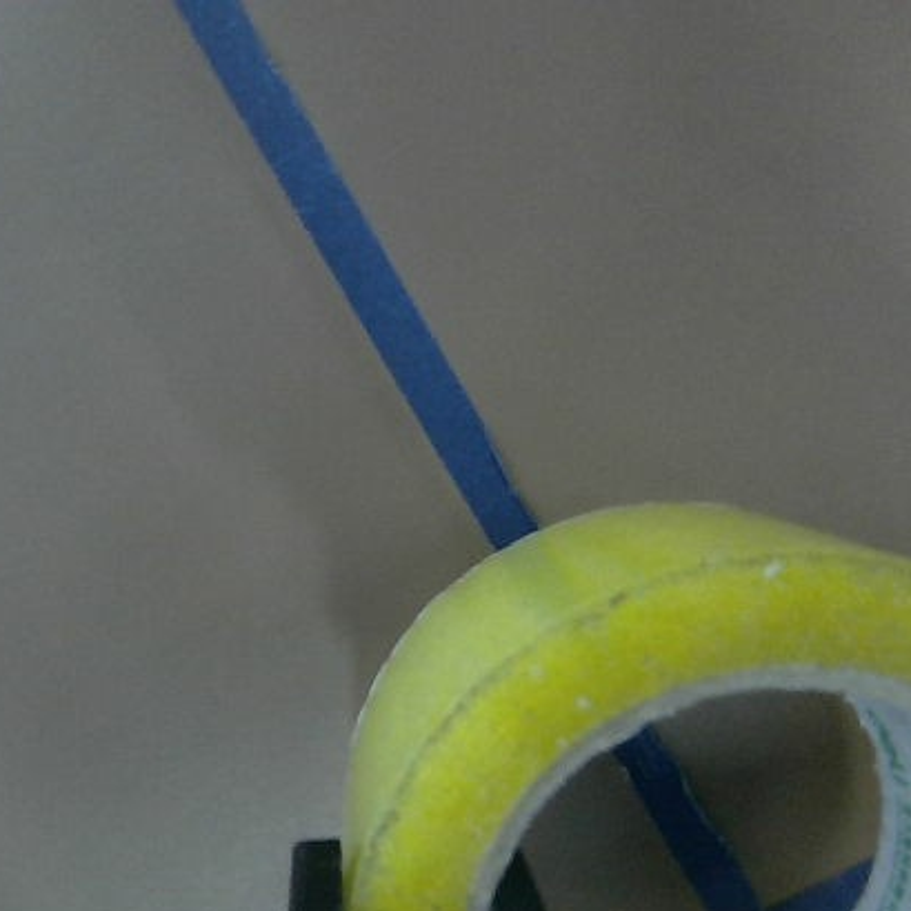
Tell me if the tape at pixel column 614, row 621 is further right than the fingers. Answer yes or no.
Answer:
Yes.
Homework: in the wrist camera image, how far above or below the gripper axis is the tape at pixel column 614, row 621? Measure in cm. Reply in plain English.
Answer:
In the gripper's frame, the tape at pixel column 614, row 621 sits relative to its pointing line, up or down, at 5.0 cm up.
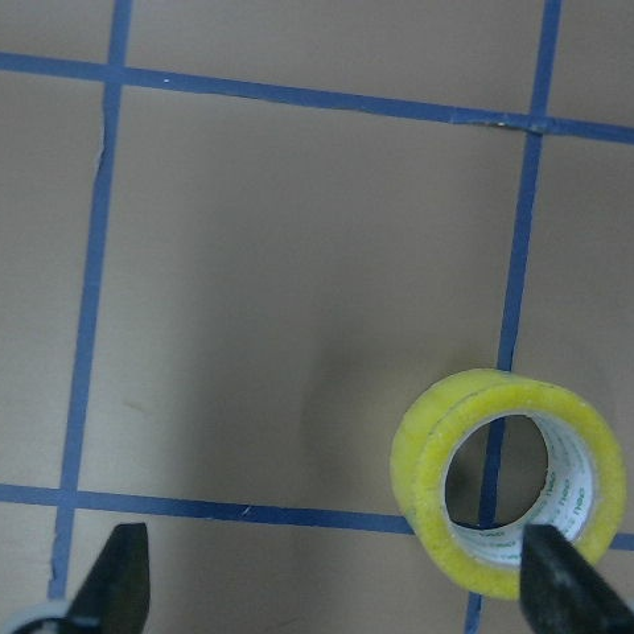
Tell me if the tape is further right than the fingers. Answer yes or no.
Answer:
Yes.
